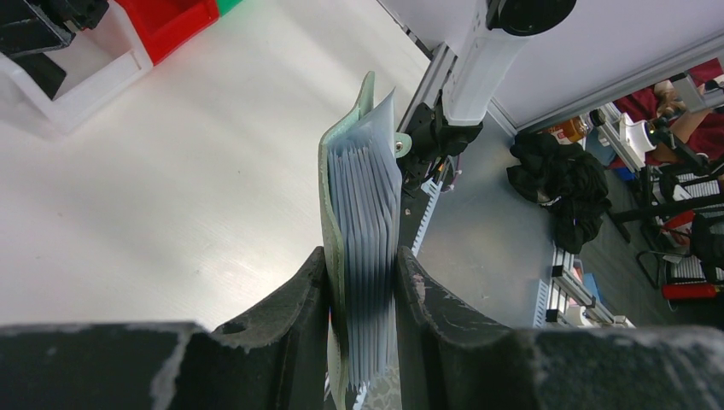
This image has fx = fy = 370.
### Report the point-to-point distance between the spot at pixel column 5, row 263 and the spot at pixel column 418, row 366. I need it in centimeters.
41.9cm

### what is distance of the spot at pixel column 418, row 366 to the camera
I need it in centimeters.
7.0cm

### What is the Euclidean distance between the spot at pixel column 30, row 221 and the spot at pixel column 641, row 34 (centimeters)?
93.6cm

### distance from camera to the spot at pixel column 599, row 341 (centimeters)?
3.3cm

